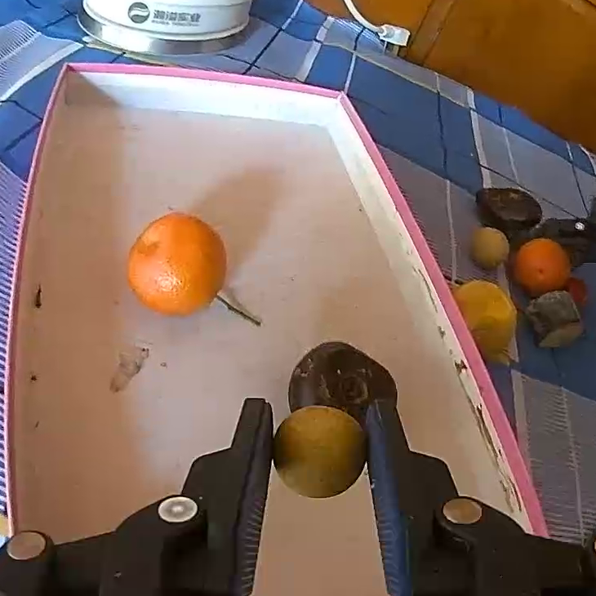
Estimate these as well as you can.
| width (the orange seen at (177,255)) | 4.0 cm |
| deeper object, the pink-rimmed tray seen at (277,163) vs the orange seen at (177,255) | the pink-rimmed tray |
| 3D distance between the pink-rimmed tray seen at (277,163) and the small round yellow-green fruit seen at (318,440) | 22.6 cm |
